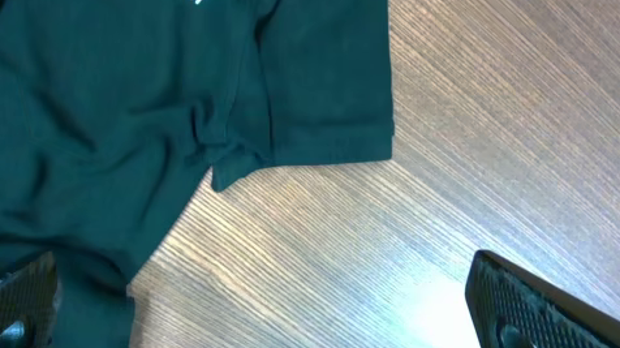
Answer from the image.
Q: Lining up with the fabric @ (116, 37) — what's the left/right and up/down move for the gripper?
a: left by 8.6cm, then up by 1.0cm
b: right by 8.6cm, then up by 1.0cm
A: a: left by 8.6cm, then up by 1.0cm
Q: please estimate depth for the fabric
a: 4.7cm
b: 14.0cm
c: 8.1cm
d: 24.2cm
A: d: 24.2cm
